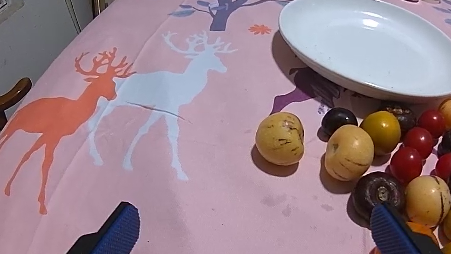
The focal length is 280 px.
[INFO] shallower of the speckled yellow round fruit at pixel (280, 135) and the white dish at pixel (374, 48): The speckled yellow round fruit.
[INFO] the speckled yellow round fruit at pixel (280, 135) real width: 4 cm.
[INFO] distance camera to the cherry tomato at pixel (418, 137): 22 cm.
